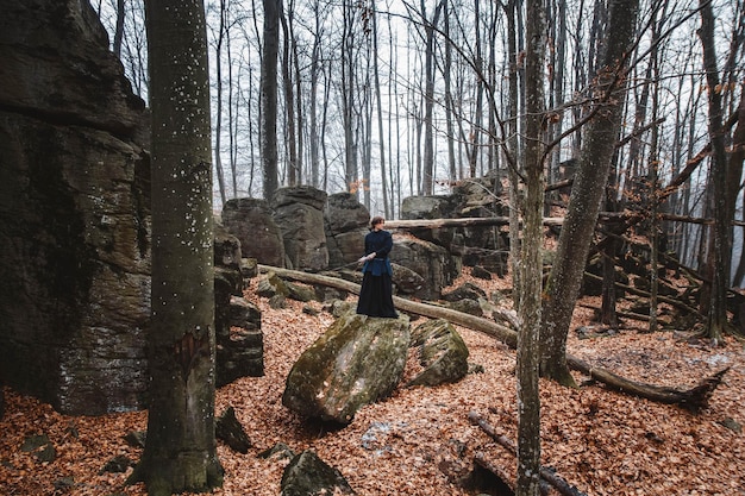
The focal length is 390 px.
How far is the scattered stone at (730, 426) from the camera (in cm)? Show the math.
Edge pixels: (720, 420), (742, 432)
Actual span ≈ 30.8 cm
Span in pixels = √((742 - 720)² + (432 - 420)²) = 25 px
Depth = focal length × actual span / span in pixels = 390 × 30.8 / 25 = 480.5 cm
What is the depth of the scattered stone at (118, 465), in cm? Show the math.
Edge pixels: (101, 468), (134, 465)
Actual span ≈ 32.2 cm
Span in pixels = √((134 - 101)² + (468 - 465)²) = 33 px
Depth = focal length × actual span / span in pixels = 390 × 32.2 / 33 = 380.5 cm
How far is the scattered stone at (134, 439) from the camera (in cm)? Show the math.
Edge pixels: (123, 438), (146, 438)
Actual span ≈ 24.8 cm
Span in pixels = 146 - 123 = 23 px
Depth = focal length × actual span / span in pixels = 390 × 24.8 / 23 = 420.5 cm
